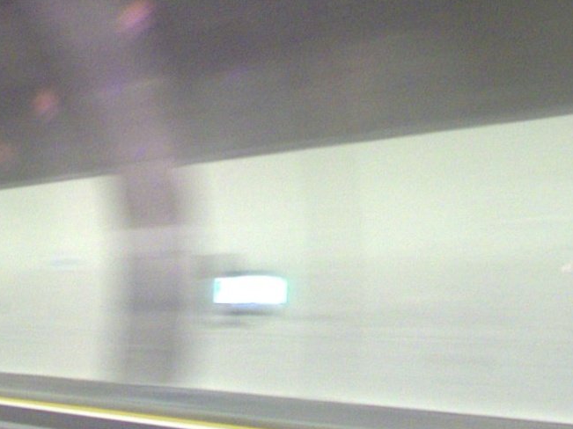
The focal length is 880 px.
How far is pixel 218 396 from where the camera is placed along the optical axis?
35.7 feet

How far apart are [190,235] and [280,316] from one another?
6.00ft

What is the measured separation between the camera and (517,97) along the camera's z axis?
9.23 metres

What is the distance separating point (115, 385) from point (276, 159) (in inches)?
152

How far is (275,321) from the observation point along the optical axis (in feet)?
36.3

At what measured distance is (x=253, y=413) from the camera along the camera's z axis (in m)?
9.64

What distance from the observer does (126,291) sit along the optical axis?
12643 millimetres

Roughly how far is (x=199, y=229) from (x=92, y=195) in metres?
2.10

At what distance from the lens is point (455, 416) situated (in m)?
9.23

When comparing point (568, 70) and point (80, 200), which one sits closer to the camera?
point (568, 70)

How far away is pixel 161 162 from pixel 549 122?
520 cm

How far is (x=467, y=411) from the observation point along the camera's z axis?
9.28 meters

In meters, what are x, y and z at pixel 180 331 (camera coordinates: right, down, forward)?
(-1.46, 1.57, 11.89)

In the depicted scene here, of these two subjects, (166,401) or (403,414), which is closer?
(403,414)

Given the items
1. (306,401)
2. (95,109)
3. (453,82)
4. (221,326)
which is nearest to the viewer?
(453,82)

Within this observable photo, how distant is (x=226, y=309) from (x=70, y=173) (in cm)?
345

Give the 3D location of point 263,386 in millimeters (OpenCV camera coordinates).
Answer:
(-295, 2084, 10862)

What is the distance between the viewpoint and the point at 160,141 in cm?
1195

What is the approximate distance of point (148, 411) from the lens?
10.1 meters

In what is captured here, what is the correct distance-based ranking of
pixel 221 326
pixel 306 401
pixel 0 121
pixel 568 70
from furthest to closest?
pixel 0 121
pixel 221 326
pixel 306 401
pixel 568 70

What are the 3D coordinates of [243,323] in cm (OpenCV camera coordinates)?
(-57, 138, 1132)

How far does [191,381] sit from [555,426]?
4.79m

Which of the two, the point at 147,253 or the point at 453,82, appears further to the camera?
the point at 147,253
